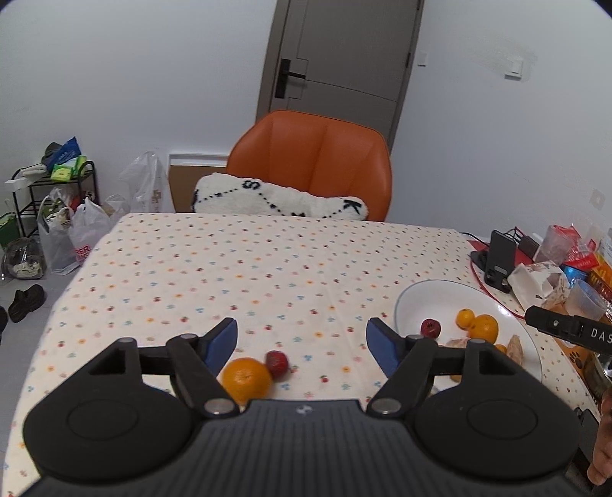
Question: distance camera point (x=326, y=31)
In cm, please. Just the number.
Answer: 125.0

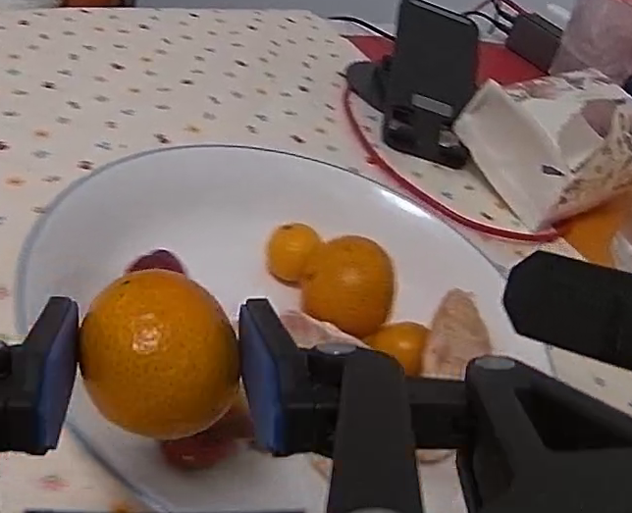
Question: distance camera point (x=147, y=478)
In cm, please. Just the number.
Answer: 20.5

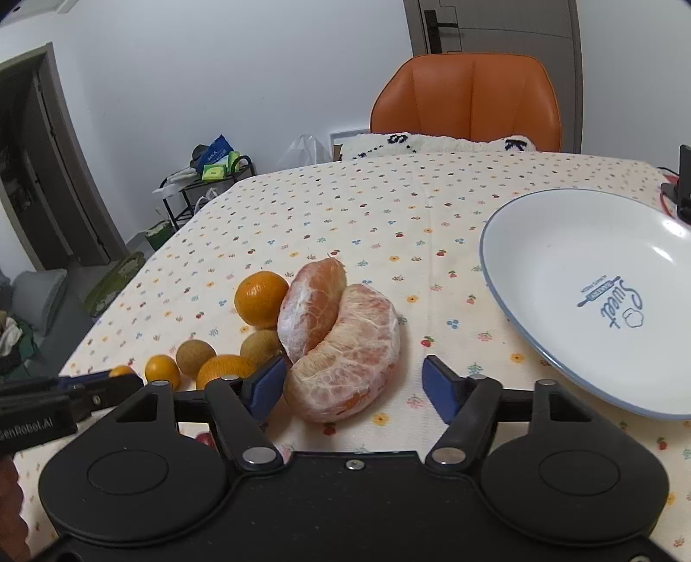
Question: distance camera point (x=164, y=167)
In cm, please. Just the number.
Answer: 190.5

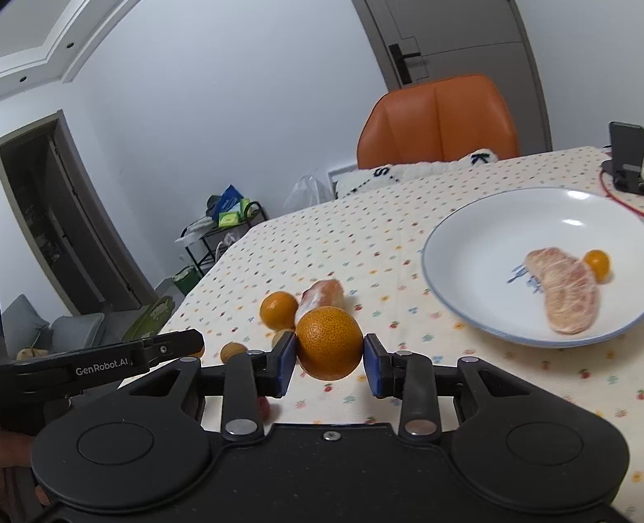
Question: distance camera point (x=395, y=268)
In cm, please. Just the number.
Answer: 30.9

